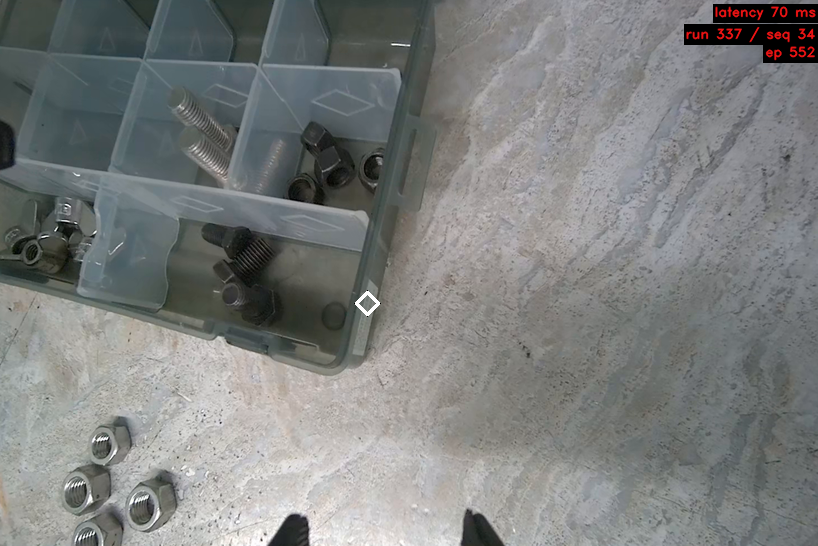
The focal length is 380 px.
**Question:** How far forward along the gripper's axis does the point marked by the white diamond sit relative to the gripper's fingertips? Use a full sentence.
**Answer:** The forward offset of the point marked by the white diamond from the gripper's fingertips along the gripper's axis is 10.3 cm.

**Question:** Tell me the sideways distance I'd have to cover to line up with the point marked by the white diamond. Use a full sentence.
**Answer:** The lateral offset of the point marked by the white diamond from the gripper fingertips is 0.4 cm to the left.

